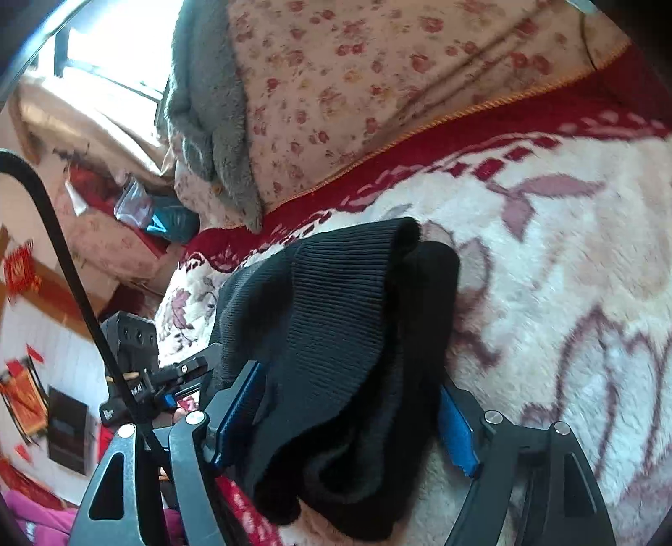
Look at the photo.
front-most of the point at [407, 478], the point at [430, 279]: The point at [407, 478]
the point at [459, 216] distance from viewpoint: 15.2 centimetres
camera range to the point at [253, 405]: 9.3 centimetres
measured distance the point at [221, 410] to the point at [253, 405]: 1.8 centimetres
